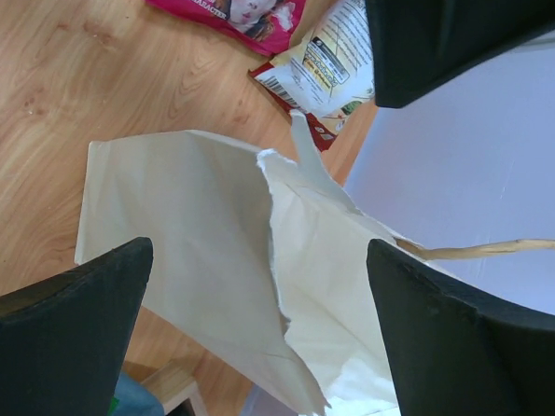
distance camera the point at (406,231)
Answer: about 0.540 m
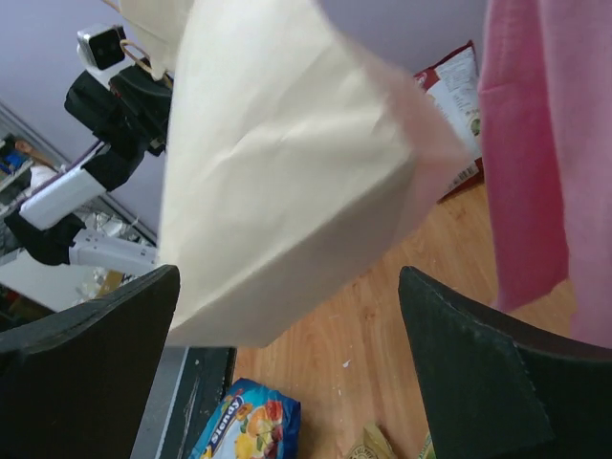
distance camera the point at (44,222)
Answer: about 0.637 m
